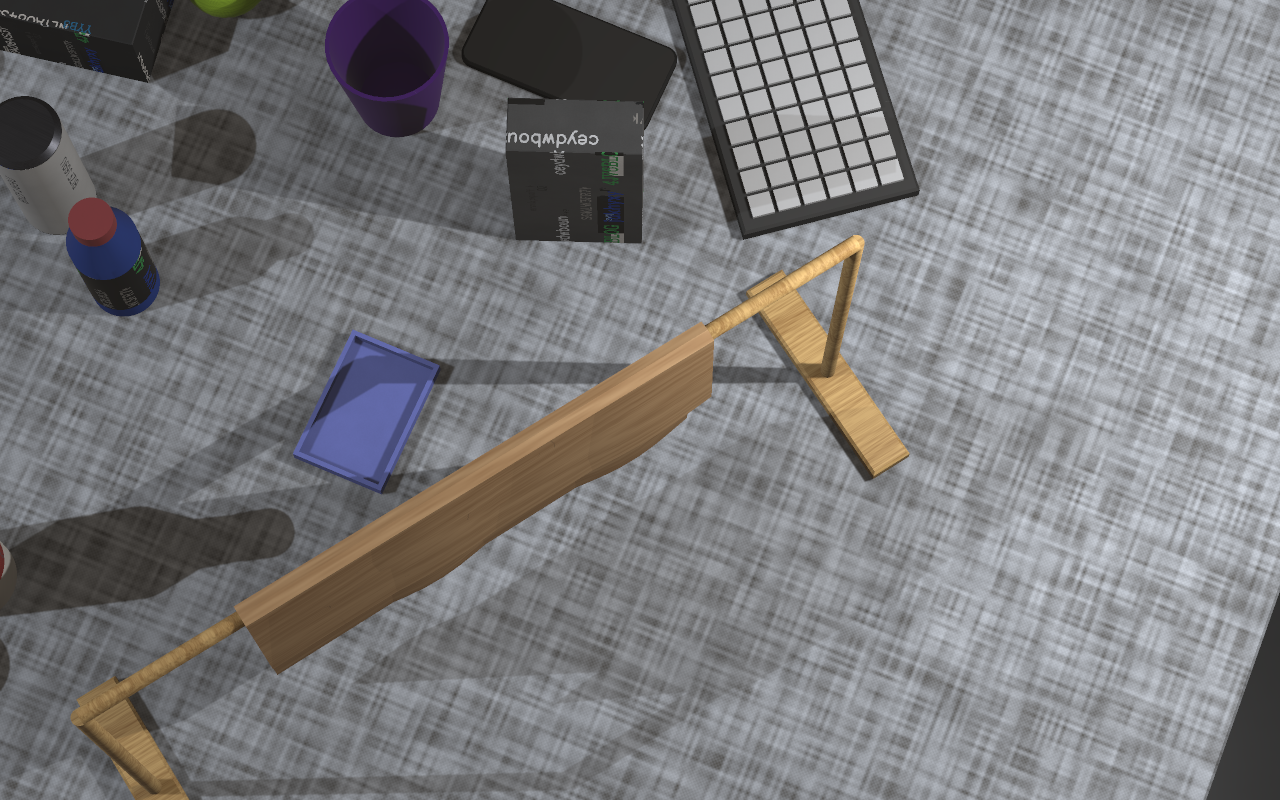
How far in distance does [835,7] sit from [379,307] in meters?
0.395

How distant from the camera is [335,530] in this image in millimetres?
1910

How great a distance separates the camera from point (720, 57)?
199.4cm

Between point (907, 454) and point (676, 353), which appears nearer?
point (676, 353)

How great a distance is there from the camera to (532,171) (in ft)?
6.045

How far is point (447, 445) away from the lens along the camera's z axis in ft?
6.326

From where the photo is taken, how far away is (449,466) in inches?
75.74

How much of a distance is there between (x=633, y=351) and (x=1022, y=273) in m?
0.282

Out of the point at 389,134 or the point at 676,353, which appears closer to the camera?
the point at 676,353

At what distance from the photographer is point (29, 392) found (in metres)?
1.939

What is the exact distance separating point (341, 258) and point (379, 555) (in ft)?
1.260

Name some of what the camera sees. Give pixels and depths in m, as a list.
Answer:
- bottle [111,258]: 1.859 m
- cup [389,61]: 2.004 m

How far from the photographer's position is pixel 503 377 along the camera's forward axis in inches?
76.47

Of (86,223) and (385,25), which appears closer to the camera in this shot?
(86,223)

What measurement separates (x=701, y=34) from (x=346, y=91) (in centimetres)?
26.6

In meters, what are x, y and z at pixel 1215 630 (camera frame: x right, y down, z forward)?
(0.392, 0.157, 1.892)

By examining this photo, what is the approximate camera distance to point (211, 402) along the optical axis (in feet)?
6.354

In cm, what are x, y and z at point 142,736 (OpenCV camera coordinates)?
(-33.3, 22.5, 185.7)
